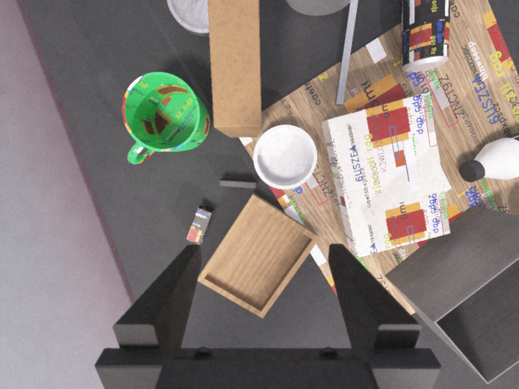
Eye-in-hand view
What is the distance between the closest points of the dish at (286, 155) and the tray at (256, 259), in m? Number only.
0.026
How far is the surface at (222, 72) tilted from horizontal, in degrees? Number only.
0
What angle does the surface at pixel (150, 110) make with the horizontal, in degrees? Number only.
87
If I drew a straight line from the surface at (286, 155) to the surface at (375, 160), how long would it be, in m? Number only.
0.125
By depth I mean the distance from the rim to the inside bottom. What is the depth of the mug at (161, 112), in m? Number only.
0.084
